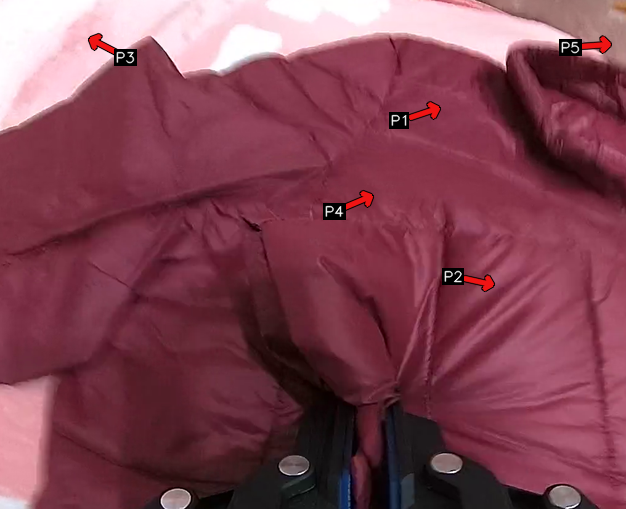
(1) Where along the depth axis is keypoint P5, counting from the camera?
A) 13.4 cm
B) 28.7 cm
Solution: B) 28.7 cm
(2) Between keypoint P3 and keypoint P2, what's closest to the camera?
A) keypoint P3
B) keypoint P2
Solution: B) keypoint P2
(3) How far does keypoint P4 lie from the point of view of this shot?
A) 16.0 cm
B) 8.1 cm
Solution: A) 16.0 cm
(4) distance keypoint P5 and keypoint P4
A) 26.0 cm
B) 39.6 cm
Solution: B) 39.6 cm
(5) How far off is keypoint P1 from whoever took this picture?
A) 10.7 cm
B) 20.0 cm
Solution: B) 20.0 cm
